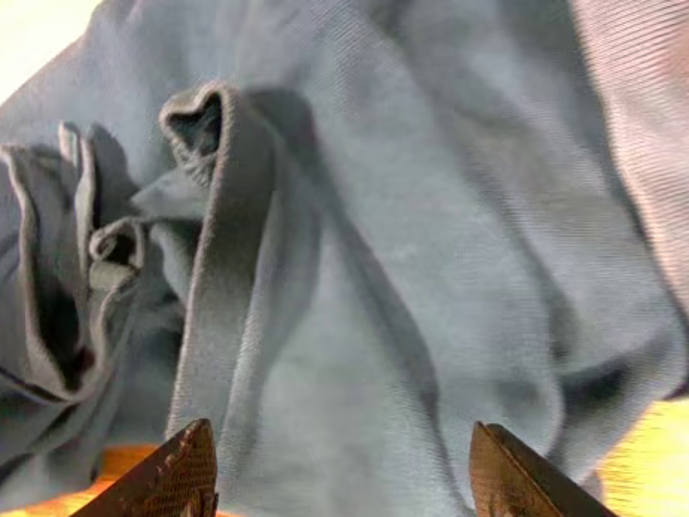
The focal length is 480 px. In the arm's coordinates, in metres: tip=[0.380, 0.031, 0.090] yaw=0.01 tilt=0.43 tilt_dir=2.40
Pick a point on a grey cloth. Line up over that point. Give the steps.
Grey cloth: at (353, 261)
Spot straight below the gripper: (414, 354)
Error right in the picture ≈ -0.021 m
Error up in the picture ≈ 0.028 m
Picture right, in the arm's axes = (cos(yaw), sin(yaw)) = (cos(0.01), sin(0.01)) = (1.000, 0.010)
Picture up, in the arm's axes = (-sin(yaw), cos(yaw)) = (-0.010, 1.000)
Move = error right × picture right + error up × picture up = -0.021 × (1.000, 0.010) + 0.028 × (-0.010, 1.000) = (-0.021, 0.028) m
New position = tip + move = (0.380, 0.031) + (-0.021, 0.028) = (0.359, 0.059) m
Length of the move = √((-0.021)² + 0.028²) = 0.035 m
Lined up before moving (within 0.02 m)? 0.035 ≥ 0.02, so no
